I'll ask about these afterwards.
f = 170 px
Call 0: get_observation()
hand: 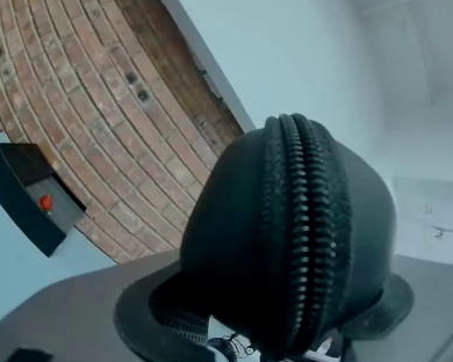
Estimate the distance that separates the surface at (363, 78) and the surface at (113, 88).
1.604 metres

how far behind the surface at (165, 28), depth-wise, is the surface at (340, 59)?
0.284 metres

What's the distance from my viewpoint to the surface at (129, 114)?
0.540 metres

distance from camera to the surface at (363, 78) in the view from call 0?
0.960 metres

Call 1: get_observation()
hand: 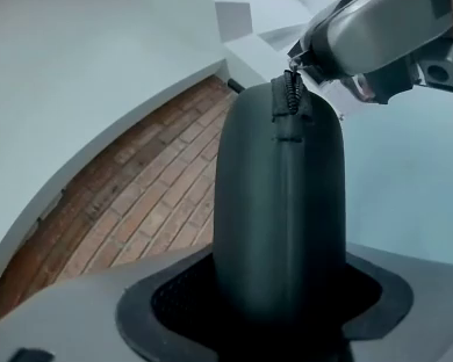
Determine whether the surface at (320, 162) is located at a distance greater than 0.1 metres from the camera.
No

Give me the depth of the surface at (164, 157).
0.681 metres

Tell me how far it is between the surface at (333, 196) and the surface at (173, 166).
0.671 metres

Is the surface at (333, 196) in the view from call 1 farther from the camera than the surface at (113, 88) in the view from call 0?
No

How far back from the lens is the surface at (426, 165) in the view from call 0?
0.681 metres

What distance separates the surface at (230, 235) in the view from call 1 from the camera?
0.078 metres

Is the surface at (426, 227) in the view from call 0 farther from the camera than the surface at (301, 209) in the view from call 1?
Yes

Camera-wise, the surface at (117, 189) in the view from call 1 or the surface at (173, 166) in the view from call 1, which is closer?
The surface at (117, 189) in the view from call 1

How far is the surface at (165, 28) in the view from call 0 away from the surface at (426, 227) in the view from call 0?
3.182 metres

